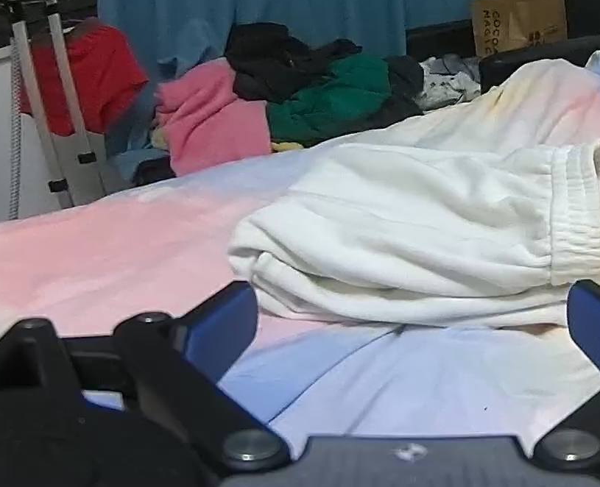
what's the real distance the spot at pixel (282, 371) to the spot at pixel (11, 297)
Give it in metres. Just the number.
0.381
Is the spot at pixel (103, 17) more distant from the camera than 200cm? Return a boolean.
false
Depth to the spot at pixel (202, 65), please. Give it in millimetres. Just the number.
1693
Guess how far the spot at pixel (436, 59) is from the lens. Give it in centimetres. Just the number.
184.9
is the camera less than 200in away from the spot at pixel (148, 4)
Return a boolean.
true
